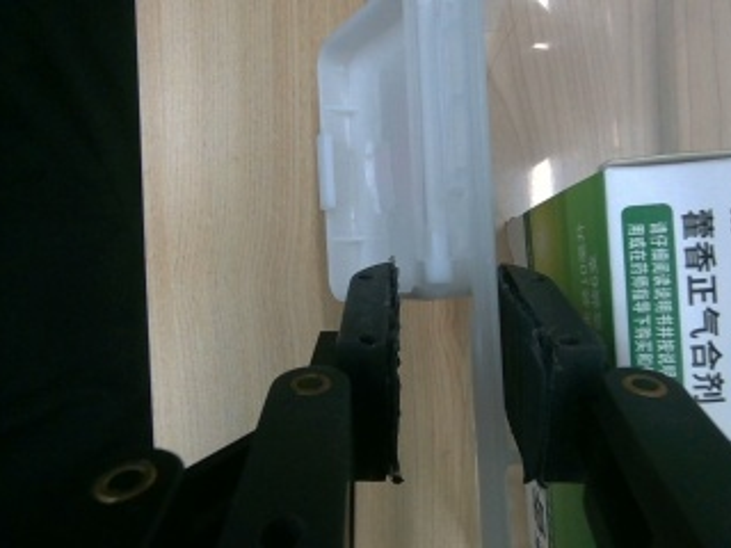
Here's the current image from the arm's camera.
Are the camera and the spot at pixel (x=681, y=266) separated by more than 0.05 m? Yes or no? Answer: Yes
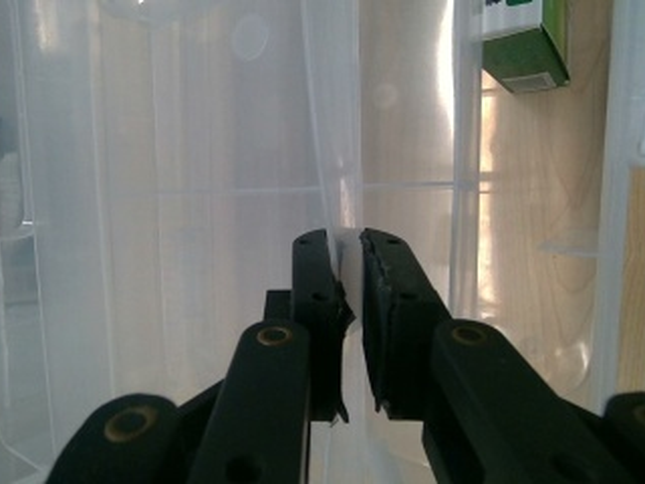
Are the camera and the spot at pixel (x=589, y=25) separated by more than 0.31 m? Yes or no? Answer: No
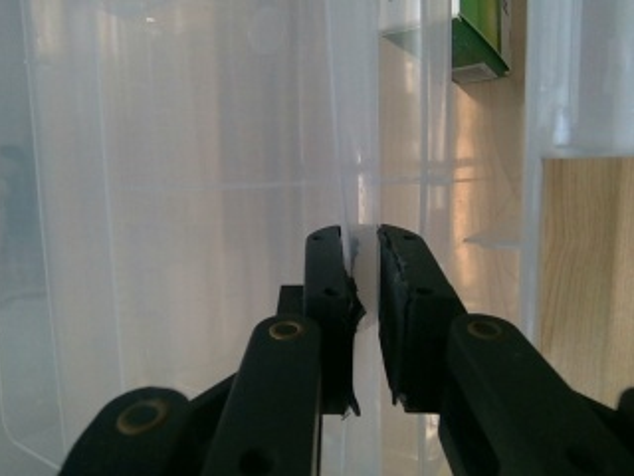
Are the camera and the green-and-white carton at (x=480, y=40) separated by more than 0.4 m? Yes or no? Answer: No
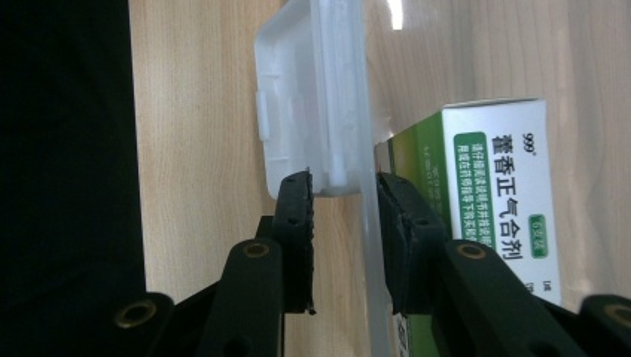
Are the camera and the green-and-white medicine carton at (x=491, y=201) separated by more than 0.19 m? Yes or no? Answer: No
